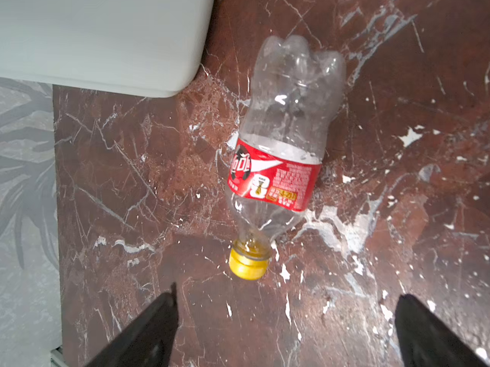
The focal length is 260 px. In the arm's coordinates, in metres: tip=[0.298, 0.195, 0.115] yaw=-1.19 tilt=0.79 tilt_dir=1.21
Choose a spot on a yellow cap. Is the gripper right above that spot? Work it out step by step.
Yellow cap: pixel (247, 268)
Where the gripper would land: (370, 239)
Offset right in the image ≈ -0.074 m
Offset up in the image ≈ -0.021 m
Image right, in the arm's axes = (cos(yaw), sin(yaw)) = (cos(-1.19), sin(-1.19)) = (0.372, -0.928)
Image up, in the arm's axes = (-sin(yaw), cos(yaw)) = (0.928, 0.372)
Move = offset right * image right + offset up * image up = -0.074 * (0.372, -0.928) + (-0.021) * (0.928, 0.372) = (-0.047, 0.061) m
Target = tip + move = (0.298, 0.195) + (-0.047, 0.061) = (0.251, 0.256) m
Distance to move = sqrt((-0.047)^2 + 0.061^2) = 0.077 m
Lined up (within 0.02 m)? 0.077 >= 0.02, so no
